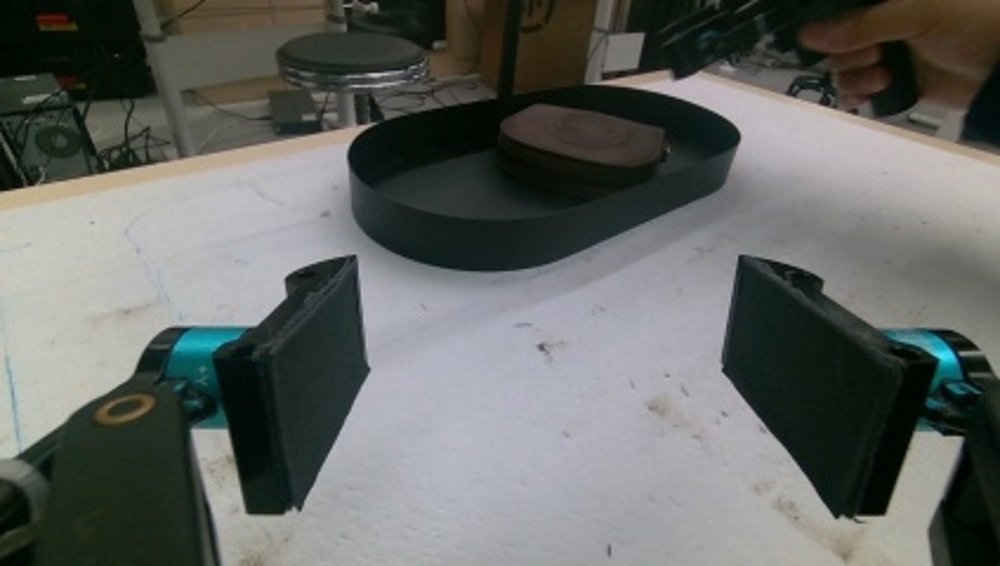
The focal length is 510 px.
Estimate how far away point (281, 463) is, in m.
0.07
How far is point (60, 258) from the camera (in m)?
0.24
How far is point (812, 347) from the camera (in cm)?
8.1
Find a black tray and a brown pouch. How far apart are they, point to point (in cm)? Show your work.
Black tray: at (472, 201), depth ~ 31.8 cm
Brown pouch: at (581, 152), depth ~ 32.3 cm
Gap across the image ~ 7.5 cm
Depth gap = 32.3 - 31.8 = 0.5 cm
Straight-line distance = sqrt(gap across the image**2 + depth gap**2) = sqrt(7.5**2 + 0.5**2) = 7.5 cm
